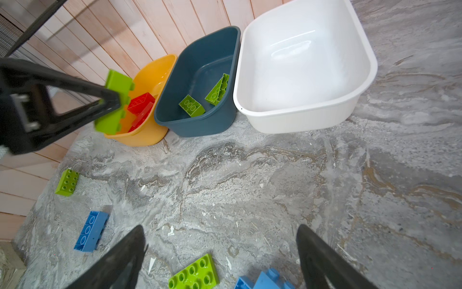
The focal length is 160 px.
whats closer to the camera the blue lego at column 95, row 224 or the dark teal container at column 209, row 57 blue lego
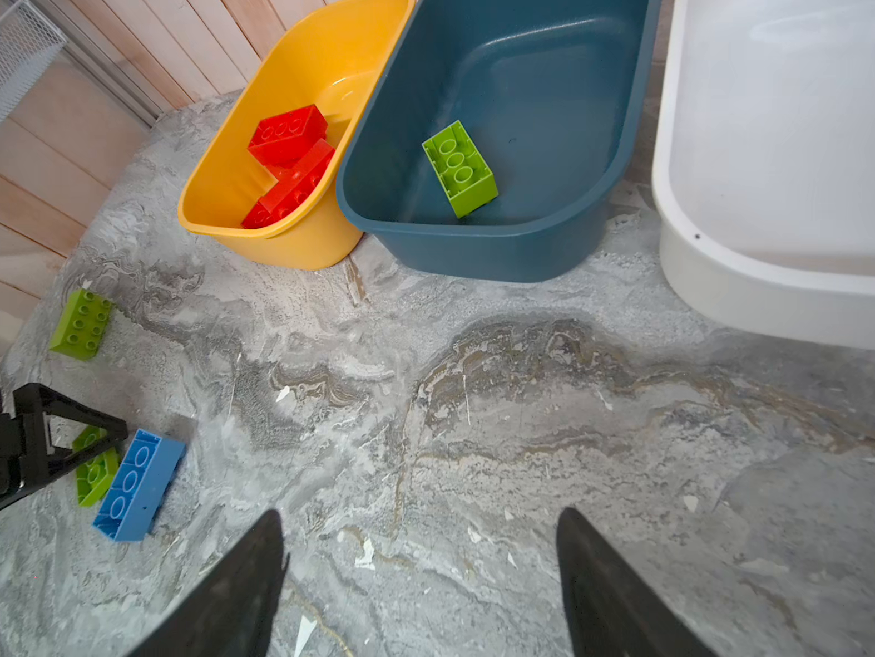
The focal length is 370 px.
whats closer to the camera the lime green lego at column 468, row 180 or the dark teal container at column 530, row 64 lime green lego
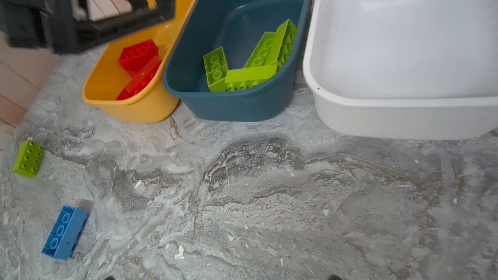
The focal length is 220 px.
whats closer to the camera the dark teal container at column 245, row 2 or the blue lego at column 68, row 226 blue lego
